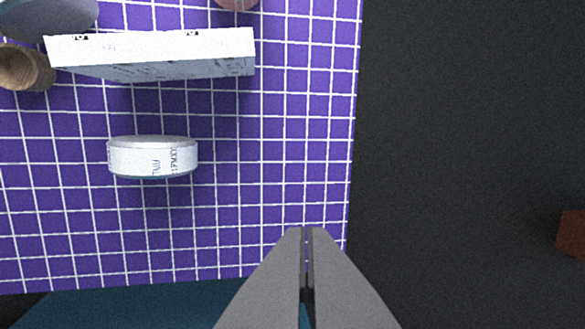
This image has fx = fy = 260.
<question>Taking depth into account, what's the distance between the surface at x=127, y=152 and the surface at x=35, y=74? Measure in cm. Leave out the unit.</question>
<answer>14</answer>
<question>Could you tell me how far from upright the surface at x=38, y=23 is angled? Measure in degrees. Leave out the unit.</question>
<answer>0</answer>
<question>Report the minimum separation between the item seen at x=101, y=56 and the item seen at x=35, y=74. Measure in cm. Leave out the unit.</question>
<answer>7</answer>
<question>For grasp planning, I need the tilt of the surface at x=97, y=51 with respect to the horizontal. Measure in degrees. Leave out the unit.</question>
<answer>0</answer>
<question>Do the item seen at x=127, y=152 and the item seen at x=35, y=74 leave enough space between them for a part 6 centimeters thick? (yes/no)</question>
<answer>yes</answer>
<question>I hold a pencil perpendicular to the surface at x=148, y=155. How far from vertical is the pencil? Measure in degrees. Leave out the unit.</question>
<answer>11</answer>
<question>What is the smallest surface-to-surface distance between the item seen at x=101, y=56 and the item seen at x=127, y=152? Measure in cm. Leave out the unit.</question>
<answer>6</answer>
